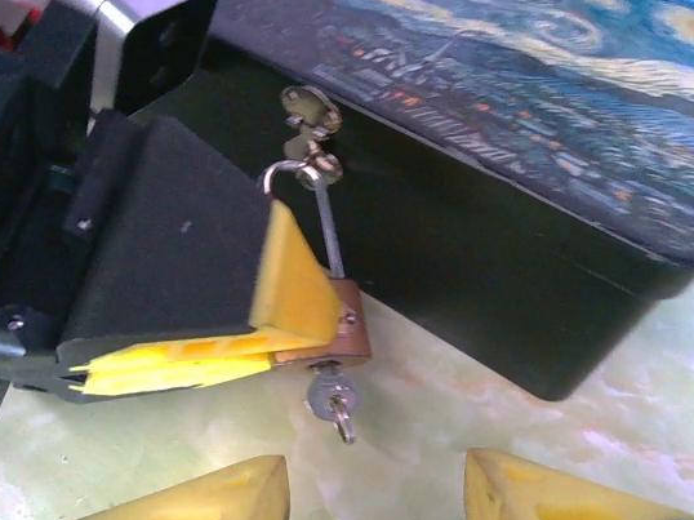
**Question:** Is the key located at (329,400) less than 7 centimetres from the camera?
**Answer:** no

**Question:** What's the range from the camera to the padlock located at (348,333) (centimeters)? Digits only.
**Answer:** 14.8

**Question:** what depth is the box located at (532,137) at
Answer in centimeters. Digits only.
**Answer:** 15.0

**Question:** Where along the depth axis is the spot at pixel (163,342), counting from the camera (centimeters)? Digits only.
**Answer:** 10.5

